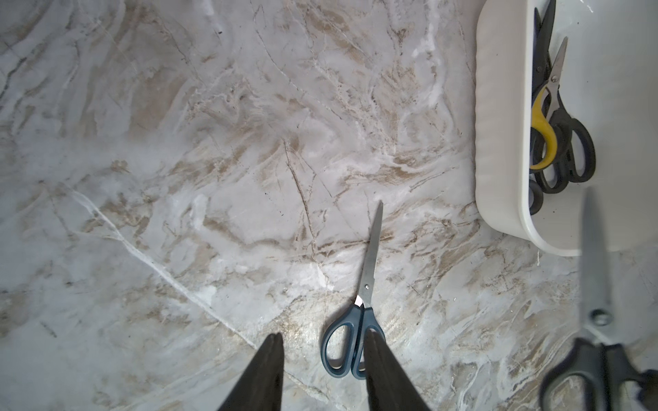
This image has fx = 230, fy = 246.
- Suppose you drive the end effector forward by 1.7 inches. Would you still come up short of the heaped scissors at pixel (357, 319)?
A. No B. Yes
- B
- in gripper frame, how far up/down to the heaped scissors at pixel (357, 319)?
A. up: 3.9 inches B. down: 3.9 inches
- B
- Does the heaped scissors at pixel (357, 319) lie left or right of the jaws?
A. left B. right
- B
